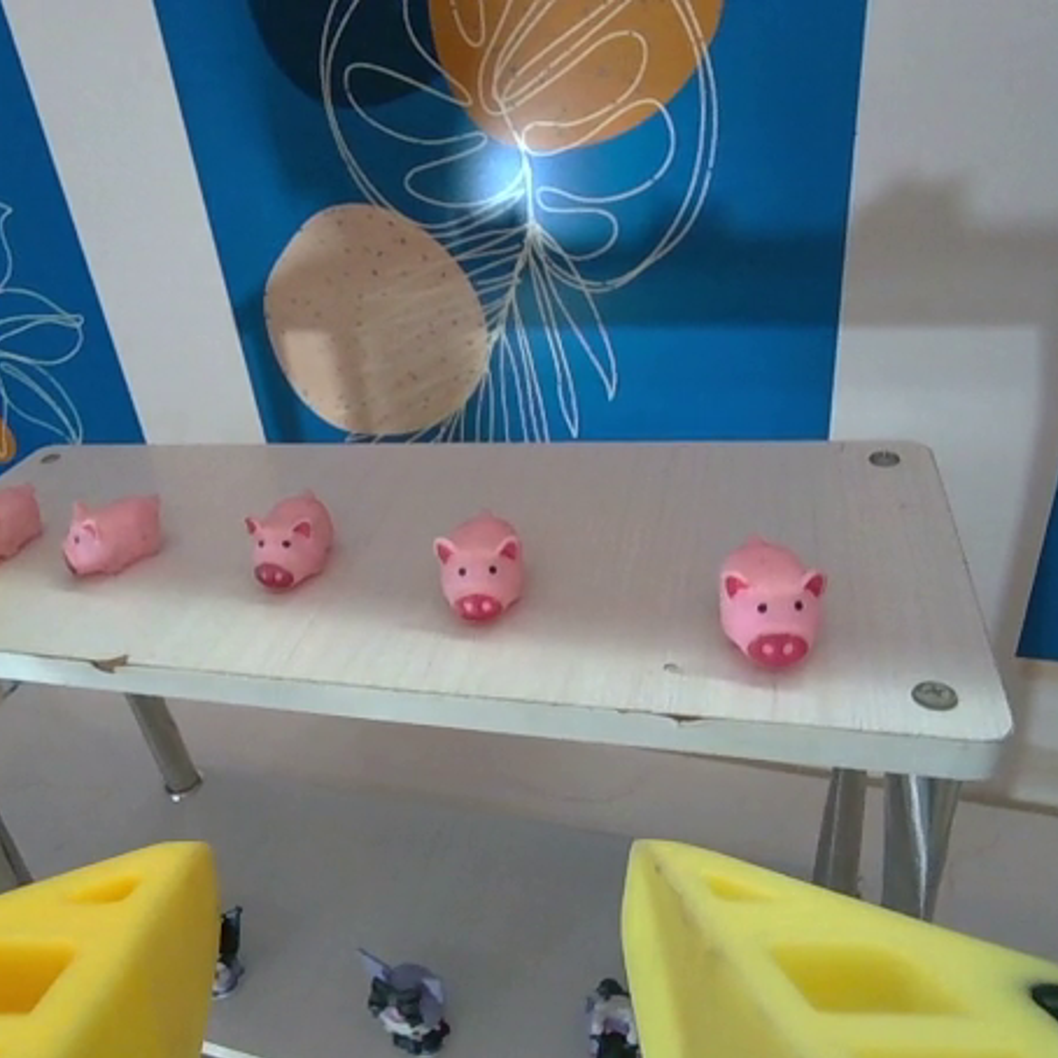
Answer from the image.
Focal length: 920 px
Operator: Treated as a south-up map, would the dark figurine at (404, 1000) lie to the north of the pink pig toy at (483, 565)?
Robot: Yes
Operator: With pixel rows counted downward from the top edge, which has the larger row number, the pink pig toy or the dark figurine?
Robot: The dark figurine
